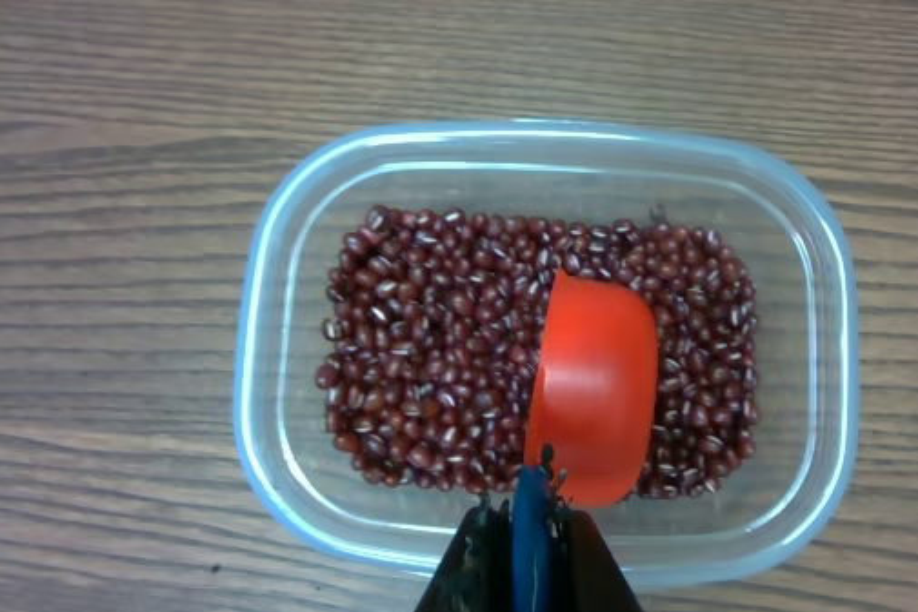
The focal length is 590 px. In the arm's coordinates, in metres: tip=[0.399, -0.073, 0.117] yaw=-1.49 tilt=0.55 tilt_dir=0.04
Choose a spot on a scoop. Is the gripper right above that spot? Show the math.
Scoop: pixel (591, 414)
Spot straight below the gripper: (546, 540)
Offset right in the picture ~ 0.011 m
Offset up in the picture ~ 0.019 m
Picture right, in the arm's axes = (cos(yaw), sin(yaw)) = (cos(-1.49), sin(-1.49)) = (0.081, -0.997)
Picture up, in the arm's axes = (-sin(yaw), cos(yaw)) = (0.997, 0.081)
Move = offset right * picture right + offset up * picture up = 0.011 * (0.081, -0.997) + 0.019 * (0.997, 0.081) = (0.020, -0.009) m
New position = tip + move = (0.399, -0.073) + (0.020, -0.009) = (0.419, -0.082) m
Distance to move = sqrt(0.020**2 + (-0.009)**2) = 0.022 m
Lined up (within 0.02 m)? 0.022 >= 0.02, so no
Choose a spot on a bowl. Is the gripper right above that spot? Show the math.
Bowl: pixel (575, 171)
Spot straight below the gripper: (546, 540)
Offset right in the picture ~ 0.008 m
Offset up in the picture ~ 0.085 m
Picture right, in the arm's axes = (cos(yaw), sin(yaw)) = (cos(-1.49), sin(-1.49)) = (0.081, -0.997)
Picture up, in the arm's axes = (-sin(yaw), cos(yaw)) = (0.997, 0.081)
Move = offset right * picture right + offset up * picture up = 0.008 * (0.081, -0.997) + 0.085 * (0.997, 0.081) = (0.085, -0.001) m
New position = tip + move = (0.399, -0.073) + (0.085, -0.001) = (0.484, -0.074) m
Distance to move = sqrt(0.085**2 + (-0.001)**2) = 0.085 m
Lined up (within 0.02 m)? 0.085 >= 0.02, so no
